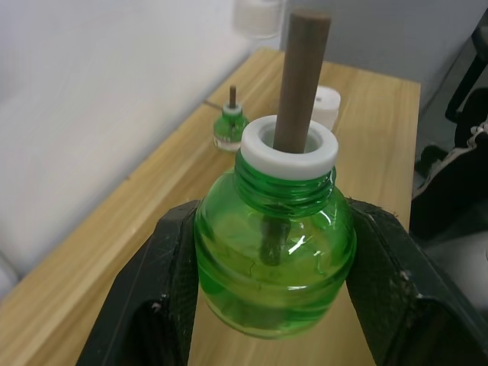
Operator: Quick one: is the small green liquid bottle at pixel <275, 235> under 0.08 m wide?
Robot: yes
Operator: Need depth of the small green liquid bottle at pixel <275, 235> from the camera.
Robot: approx. 0.069 m
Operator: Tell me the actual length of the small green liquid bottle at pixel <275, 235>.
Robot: approx. 0.059 m
